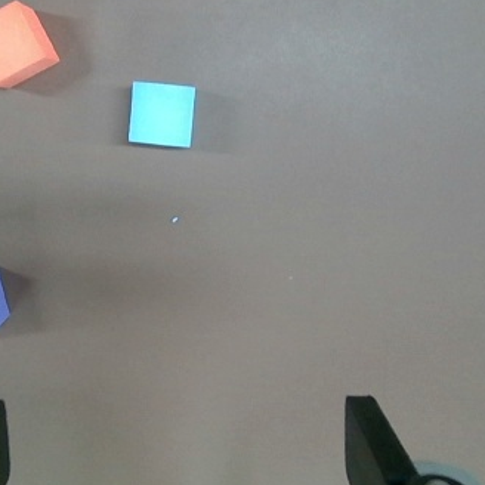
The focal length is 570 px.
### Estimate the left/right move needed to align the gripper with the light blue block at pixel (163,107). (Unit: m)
0.035 metres to the left

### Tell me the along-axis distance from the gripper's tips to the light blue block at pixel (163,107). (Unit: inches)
approximately 16.0 inches

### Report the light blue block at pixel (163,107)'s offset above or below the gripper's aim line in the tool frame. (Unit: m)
0.102 metres up

